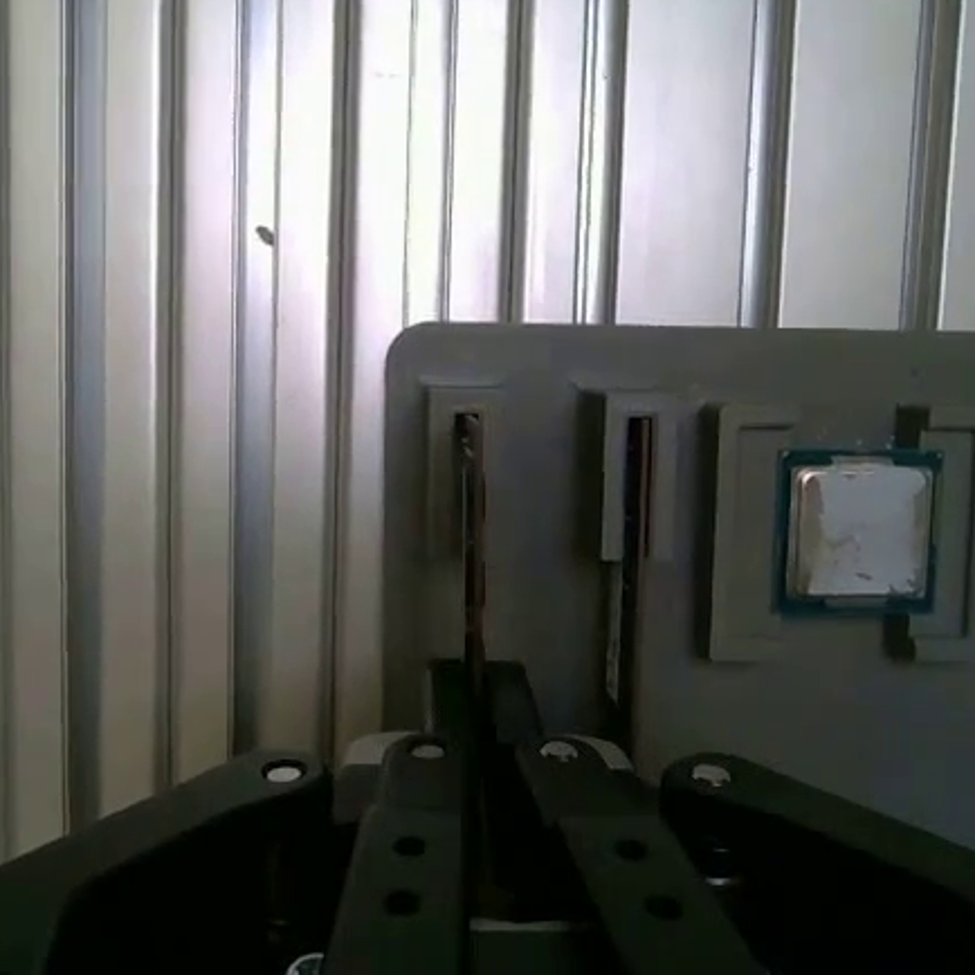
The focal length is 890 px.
**Range to the square silver processor chip? (in mm)**
around 193 millimeters

**Is the breadth of the square silver processor chip smaller than 70 millimeters?**
yes

